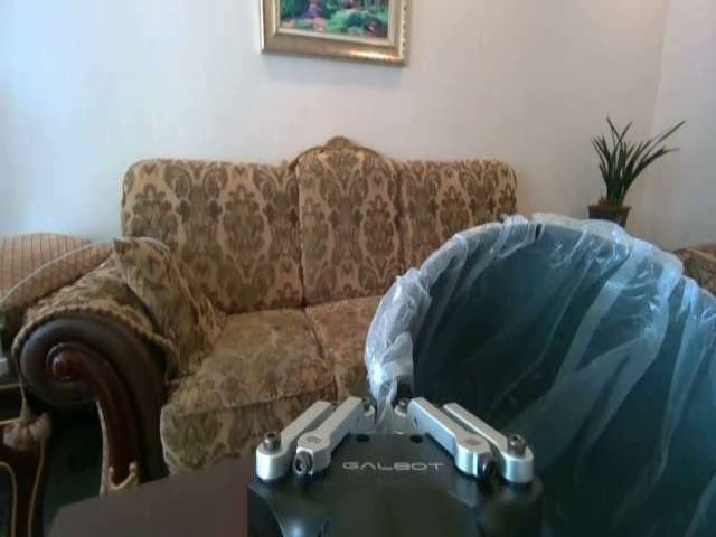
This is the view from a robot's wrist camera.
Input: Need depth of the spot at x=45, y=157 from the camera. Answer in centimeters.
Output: about 163.6cm
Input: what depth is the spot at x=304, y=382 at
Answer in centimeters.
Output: about 118.3cm
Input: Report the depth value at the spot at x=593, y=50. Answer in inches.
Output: about 100.5in
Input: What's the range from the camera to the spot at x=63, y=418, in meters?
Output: about 1.043m
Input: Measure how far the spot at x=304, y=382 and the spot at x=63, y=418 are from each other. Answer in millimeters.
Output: about 691mm
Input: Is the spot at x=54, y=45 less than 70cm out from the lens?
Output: nope
